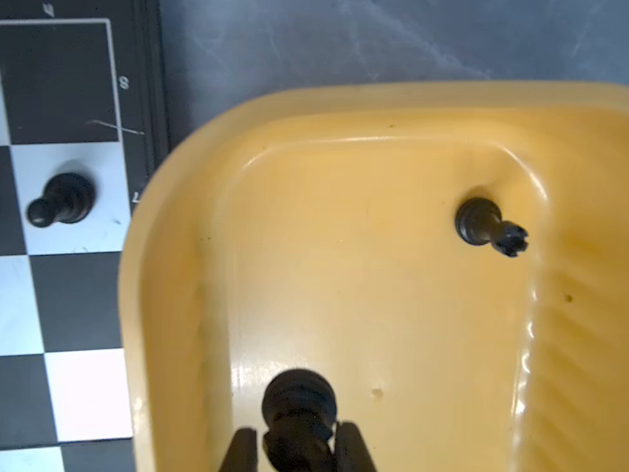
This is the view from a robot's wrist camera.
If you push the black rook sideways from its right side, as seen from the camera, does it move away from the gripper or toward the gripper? toward the gripper
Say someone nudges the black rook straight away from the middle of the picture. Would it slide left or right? right
